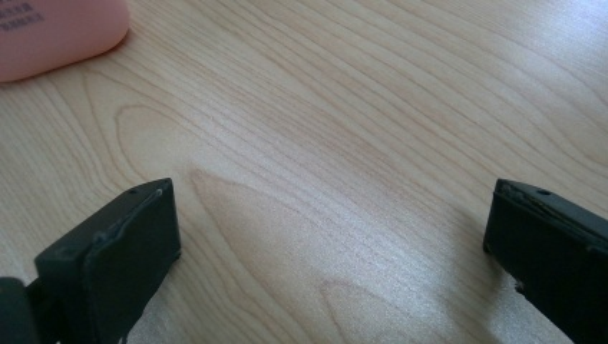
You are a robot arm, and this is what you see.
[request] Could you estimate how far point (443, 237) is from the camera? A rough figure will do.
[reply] Approximately 0.10 m
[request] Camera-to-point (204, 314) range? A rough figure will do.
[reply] Approximately 0.09 m
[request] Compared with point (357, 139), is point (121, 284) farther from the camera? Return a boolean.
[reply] False
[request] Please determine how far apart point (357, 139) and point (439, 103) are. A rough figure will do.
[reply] Approximately 0.04 m
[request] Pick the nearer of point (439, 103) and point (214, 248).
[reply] Point (214, 248)
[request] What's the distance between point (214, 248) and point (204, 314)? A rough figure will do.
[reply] Approximately 0.02 m
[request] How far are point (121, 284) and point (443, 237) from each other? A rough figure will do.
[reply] Approximately 0.09 m
